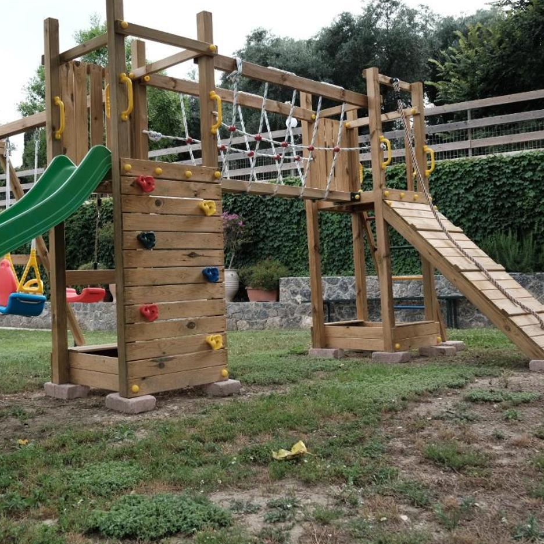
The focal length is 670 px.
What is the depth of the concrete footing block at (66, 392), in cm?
558.2
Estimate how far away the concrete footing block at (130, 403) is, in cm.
489.1
